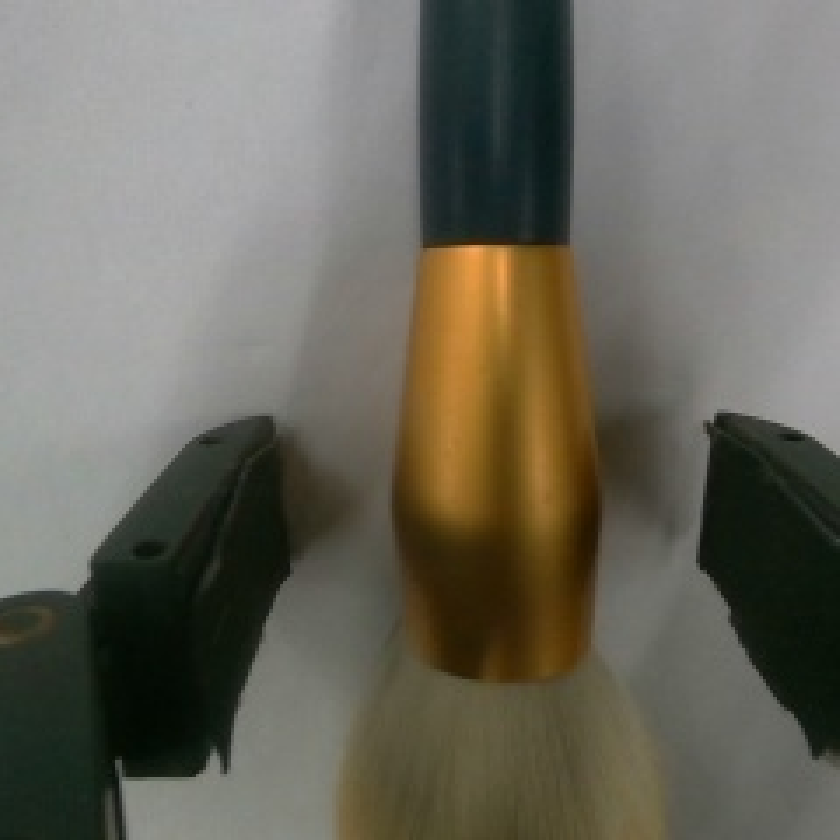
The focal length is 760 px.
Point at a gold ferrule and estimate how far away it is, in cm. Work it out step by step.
Location: (495, 470)
Opposite edges: (495, 246), (495, 680)
Apparent size = 680 - 246 = 434 px
True size ~ 4.2 cm
Distance = focal length * true size / apparent size = 760 * 4.2 / 434 = 7.4 cm
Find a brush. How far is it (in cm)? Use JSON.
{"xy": [498, 743], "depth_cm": 7.1}
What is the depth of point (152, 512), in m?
0.068
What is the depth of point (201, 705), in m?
0.064
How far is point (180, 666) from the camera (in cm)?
6.2
